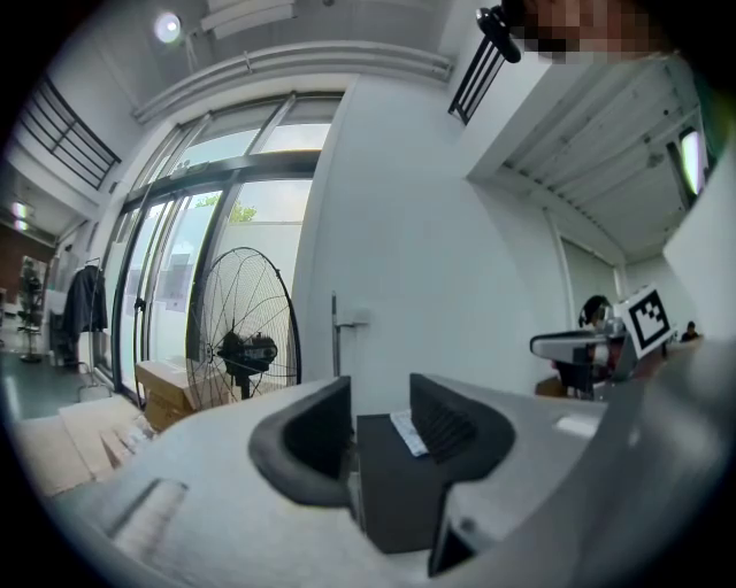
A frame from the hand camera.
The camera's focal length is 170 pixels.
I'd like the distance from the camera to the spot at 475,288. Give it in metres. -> 1.013 m
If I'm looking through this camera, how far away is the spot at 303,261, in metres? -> 0.890 m
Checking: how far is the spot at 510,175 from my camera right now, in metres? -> 1.235 m
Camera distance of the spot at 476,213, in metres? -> 1.133 m
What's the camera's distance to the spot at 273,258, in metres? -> 1.209 m
